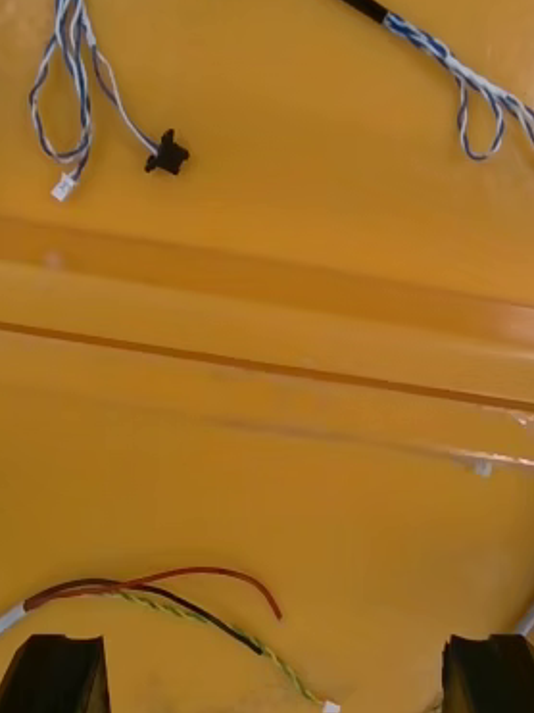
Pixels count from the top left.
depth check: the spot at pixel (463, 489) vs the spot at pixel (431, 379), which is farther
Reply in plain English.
I'd go with the spot at pixel (463, 489).
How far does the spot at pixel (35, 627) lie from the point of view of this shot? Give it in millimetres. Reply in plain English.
Around 275 mm.
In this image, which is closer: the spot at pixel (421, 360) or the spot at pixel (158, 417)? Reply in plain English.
The spot at pixel (421, 360), it seems.
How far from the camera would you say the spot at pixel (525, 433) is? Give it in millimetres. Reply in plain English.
Close to 201 mm.
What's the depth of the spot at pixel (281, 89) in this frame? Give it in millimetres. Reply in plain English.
236 mm.
